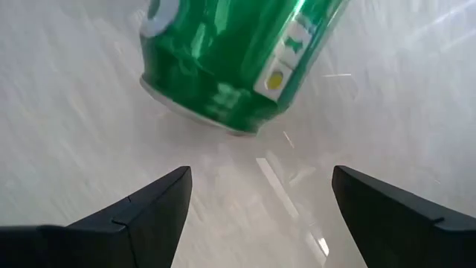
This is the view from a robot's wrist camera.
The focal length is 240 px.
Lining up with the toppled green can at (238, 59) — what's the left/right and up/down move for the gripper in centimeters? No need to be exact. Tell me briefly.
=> About 1 cm left and 5 cm up.
